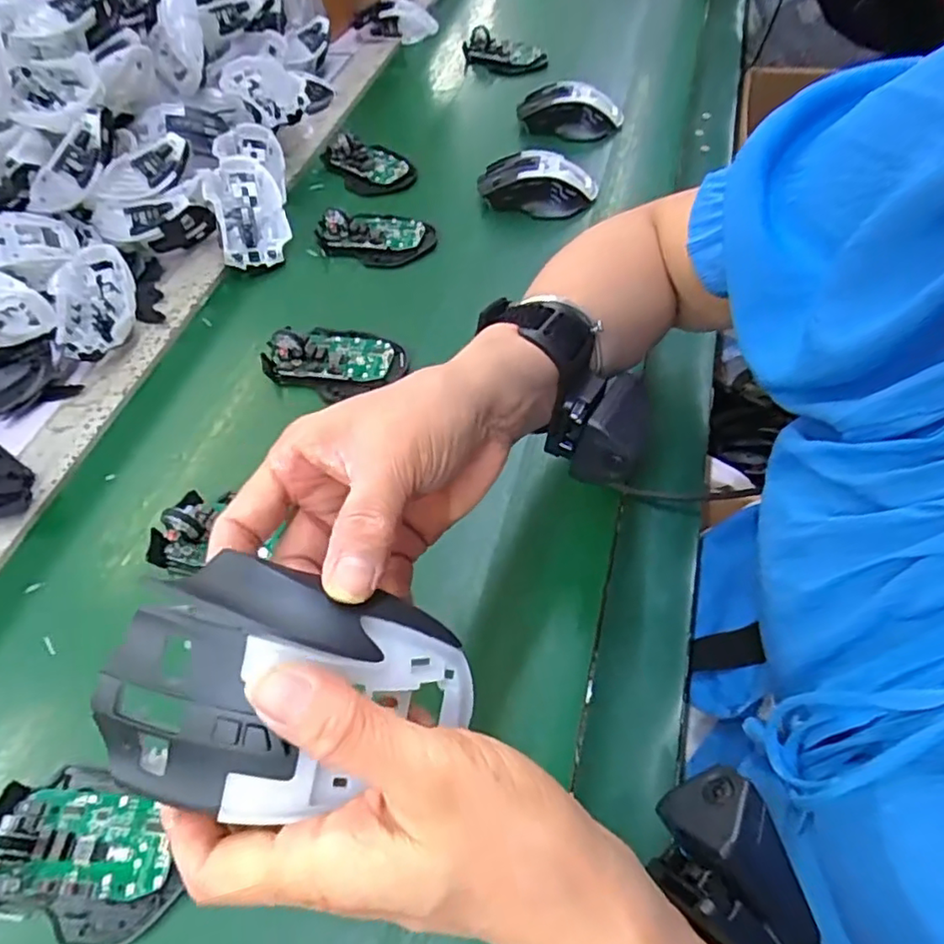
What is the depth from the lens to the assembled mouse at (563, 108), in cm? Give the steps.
Opposite edges: (517, 105), (622, 126)
Physical span across the line of sight ≈ 11.7 cm
Apparent span = sqrt((622 - 517)^2 + (126 - 105)^2) = 107 px
Focal length ≈ 620 px
Depth = focal length * physical span / apparent span = 620 * 11.7 / 107 = 67.8 cm
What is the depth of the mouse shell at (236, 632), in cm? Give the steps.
Opposite edges: (94, 689), (473, 687)
Physical span across the line of sight ≈ 11.9 cm
Apparent span = sqrt((473 - 94)^2 + (689 - 687)^2) = 379 px
Depth = focal length * physical span / apparent span = 620 * 11.9 / 379 = 19.5 cm
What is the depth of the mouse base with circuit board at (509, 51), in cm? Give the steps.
Opposite edges: (462, 44), (547, 64)
Physical span across the line of sight ≈ 11.3 cm
Apparent span = sqrt((547 - 462)^2 + (64 - 44)^2) = 87 px
Depth = focal length * physical span / apparent span = 620 * 11.3 / 87 = 80.5 cm
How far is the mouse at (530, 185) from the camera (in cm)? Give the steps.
Opposite edges: (480, 175), (595, 200)
Physical span across the line of sight ≈ 11.6 cm
Apparent span = sqrt((595 - 480)^2 + (200 - 175)^2) = 118 px
Depth = focal length * physical span / apparent span = 620 * 11.6 / 118 = 60.9 cm
